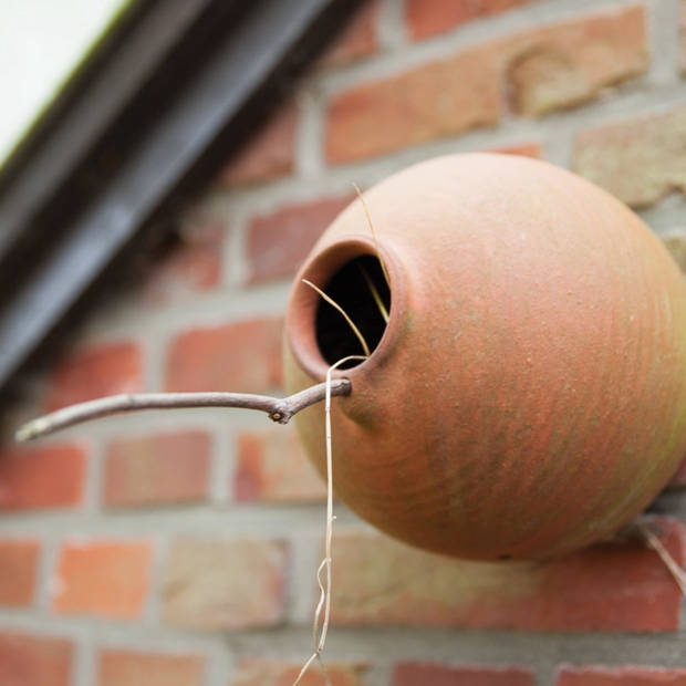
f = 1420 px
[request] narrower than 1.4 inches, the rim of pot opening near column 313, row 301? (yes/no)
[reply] no
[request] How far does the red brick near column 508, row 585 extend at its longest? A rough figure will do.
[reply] 8 inches
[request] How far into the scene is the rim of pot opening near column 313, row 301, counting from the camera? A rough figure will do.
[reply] 26 inches
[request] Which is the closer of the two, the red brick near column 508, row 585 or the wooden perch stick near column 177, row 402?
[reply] the wooden perch stick
